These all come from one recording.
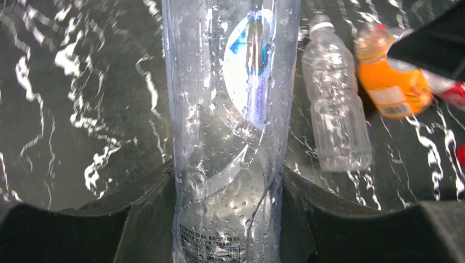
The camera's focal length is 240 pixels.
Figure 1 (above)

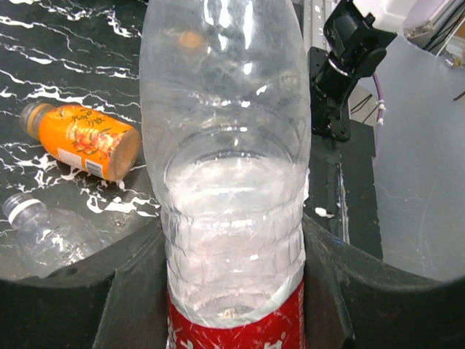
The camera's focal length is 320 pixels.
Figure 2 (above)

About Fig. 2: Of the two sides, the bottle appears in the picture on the left.
